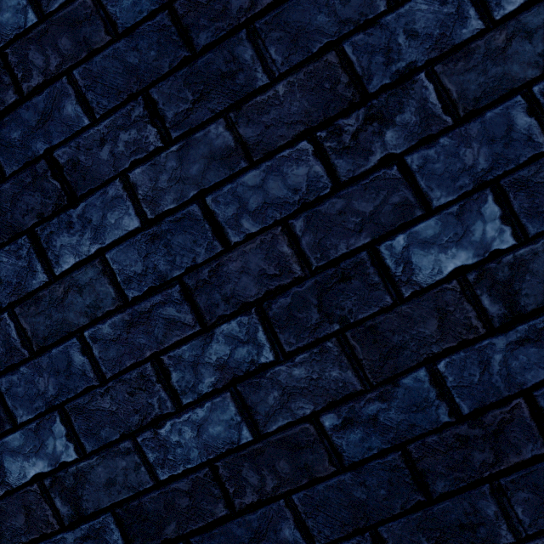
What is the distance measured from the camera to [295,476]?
0.83 meters

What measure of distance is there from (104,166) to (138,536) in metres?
1.21

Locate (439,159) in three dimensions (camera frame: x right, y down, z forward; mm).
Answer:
(470, -317, 766)

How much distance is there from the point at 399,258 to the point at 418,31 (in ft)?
2.09

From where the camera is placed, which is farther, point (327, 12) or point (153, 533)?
point (153, 533)

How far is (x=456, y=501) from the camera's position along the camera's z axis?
786mm

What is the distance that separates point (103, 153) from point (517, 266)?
1274 millimetres

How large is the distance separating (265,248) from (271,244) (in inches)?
0.9

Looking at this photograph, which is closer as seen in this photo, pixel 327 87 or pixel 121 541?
pixel 327 87

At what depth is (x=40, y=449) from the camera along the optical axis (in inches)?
36.2

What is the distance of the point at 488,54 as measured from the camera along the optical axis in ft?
2.45

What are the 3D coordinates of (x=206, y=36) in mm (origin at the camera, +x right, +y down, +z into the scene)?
(-197, -714, 823)

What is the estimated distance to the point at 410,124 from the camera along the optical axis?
2.53ft

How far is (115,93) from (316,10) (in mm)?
657

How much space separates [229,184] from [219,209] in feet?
0.27

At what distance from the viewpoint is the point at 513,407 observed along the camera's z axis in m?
0.76

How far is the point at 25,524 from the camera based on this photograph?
93cm

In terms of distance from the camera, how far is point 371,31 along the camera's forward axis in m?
0.77

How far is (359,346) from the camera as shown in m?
0.80

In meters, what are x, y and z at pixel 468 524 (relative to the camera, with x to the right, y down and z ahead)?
(0.57, 0.73, 0.78)
